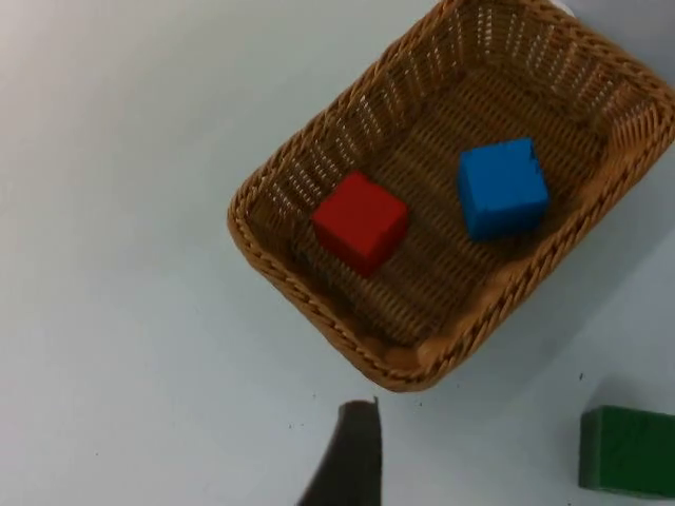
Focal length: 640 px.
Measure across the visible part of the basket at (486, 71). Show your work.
Real size ≈ 29.3 cm
Opposite edges: (308, 318), (593, 33)
Size in pixels = √((593 − 308)² + (318 − 33)²) = 403 px
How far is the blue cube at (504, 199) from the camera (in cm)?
47.1
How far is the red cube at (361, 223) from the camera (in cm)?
48.4
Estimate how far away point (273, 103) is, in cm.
55.6
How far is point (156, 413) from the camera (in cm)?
47.2
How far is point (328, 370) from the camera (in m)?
0.472
